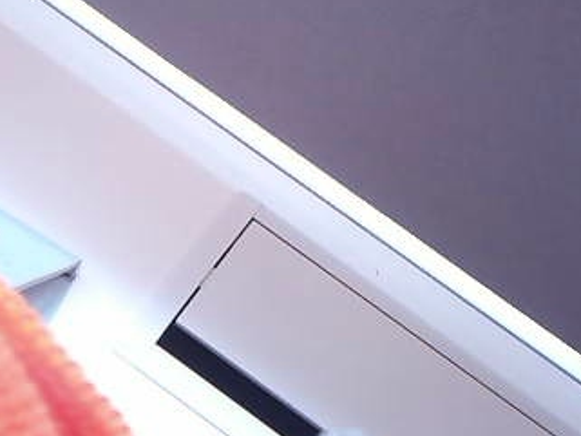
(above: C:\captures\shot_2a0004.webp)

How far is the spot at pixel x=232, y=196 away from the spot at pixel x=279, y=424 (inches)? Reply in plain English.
The 3D distance between the spot at pixel x=232, y=196 and the spot at pixel x=279, y=424 comes to 4.6 inches.
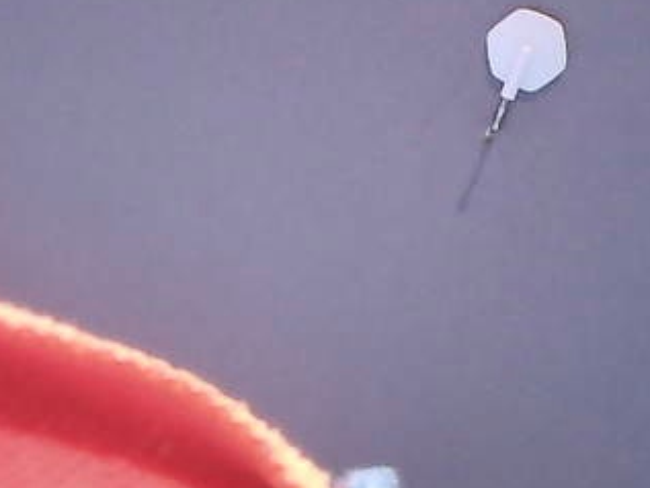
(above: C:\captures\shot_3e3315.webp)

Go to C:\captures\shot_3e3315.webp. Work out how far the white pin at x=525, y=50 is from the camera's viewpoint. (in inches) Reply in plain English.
The white pin at x=525, y=50 lies at roughly 13.5 inches from the camera.
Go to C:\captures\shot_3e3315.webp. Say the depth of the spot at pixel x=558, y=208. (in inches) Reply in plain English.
Along the camera's viewing axis, the spot at pixel x=558, y=208 is 14.4 inches out.
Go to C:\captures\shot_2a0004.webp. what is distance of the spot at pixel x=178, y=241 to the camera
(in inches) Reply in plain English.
From where the picture was taken, the spot at pixel x=178, y=241 is about 14.4 inches away.
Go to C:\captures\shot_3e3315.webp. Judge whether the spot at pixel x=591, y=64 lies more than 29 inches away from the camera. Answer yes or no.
No
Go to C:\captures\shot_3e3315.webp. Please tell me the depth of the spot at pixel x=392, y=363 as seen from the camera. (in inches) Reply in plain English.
The spot at pixel x=392, y=363 appears at a camera distance of 16.4 inches.
